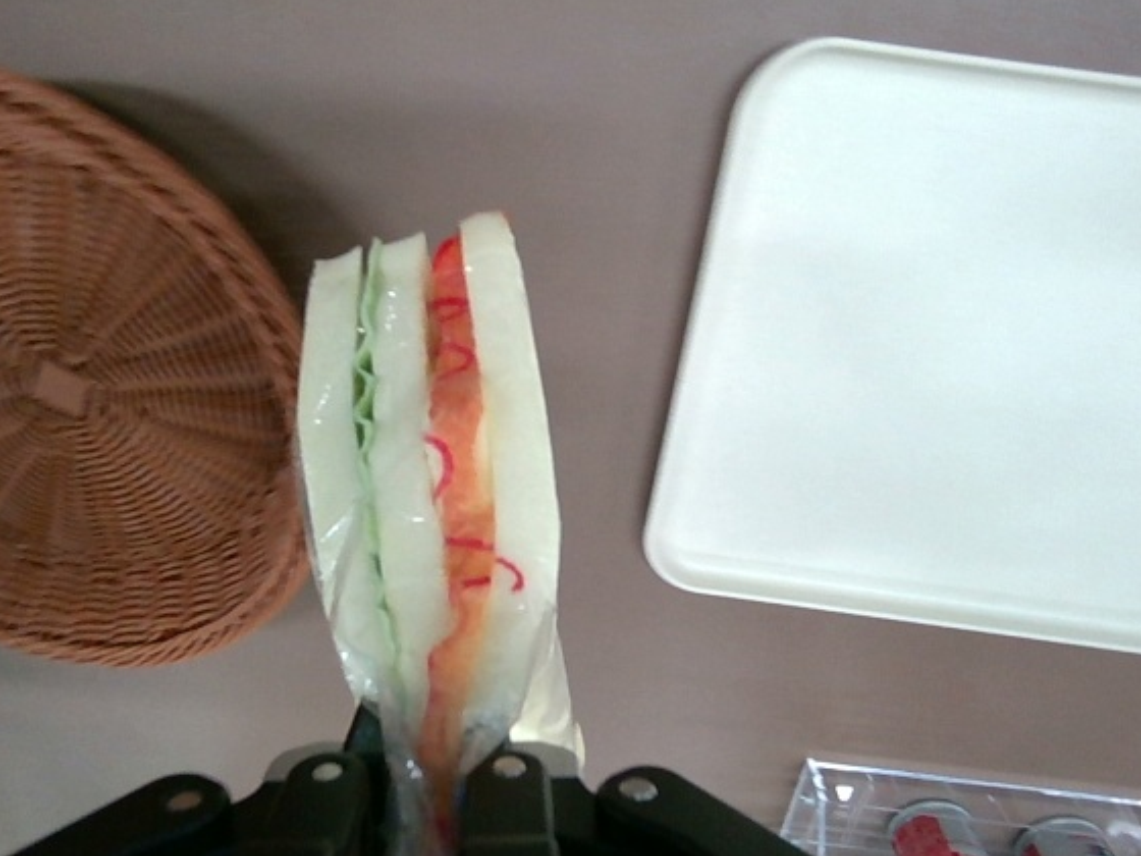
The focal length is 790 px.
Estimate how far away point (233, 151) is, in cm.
34.8
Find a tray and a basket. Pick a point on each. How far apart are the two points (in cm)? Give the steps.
Tray: at (940, 341), depth ≈ 36.0 cm
Basket: at (64, 359), depth ≈ 38.3 cm
Offset in the image plane ≈ 41.6 cm
Depth offset = 38.3 - 36.0 = 2.3 cm
Straight-line distance = √(offset in the image plane² + depth offset²) = √(41.6² + 2.3²) = 41.7 cm
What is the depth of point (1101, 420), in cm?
37.3
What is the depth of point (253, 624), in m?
0.399
